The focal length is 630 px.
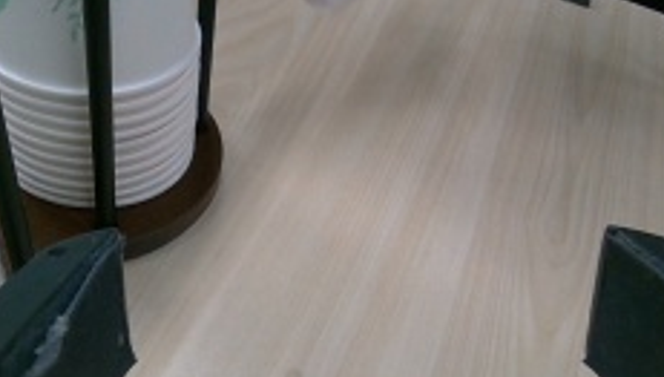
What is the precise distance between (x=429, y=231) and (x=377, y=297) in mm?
45

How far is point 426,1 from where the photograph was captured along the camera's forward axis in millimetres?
412

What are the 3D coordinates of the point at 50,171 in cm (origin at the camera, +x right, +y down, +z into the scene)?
(-9.3, -0.6, 20.2)

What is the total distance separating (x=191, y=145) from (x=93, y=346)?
16.2 centimetres

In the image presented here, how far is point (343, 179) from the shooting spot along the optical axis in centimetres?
27.4

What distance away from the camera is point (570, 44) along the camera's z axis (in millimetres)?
415

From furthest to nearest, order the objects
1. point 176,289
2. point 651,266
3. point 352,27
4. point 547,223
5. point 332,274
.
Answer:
point 352,27 → point 547,223 → point 332,274 → point 176,289 → point 651,266

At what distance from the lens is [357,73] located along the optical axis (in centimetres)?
33.6

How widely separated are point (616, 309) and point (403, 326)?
14.0 cm

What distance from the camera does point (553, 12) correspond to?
443 mm

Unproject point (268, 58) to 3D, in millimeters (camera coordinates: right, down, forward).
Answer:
(-33, -67, 326)

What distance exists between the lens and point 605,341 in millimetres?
94

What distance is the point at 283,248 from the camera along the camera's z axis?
0.239 meters

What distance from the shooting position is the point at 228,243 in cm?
23.4

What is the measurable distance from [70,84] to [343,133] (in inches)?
5.63

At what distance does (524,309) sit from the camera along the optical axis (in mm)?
247

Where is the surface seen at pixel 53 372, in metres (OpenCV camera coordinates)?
(-0.032, 0.021, 0.069)

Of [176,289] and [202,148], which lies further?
[202,148]

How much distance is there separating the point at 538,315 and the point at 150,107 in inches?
6.49

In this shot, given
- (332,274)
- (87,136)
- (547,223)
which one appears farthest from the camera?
(547,223)

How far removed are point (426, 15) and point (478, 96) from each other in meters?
0.080

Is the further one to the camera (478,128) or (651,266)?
(478,128)

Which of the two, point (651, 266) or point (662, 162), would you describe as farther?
point (662, 162)
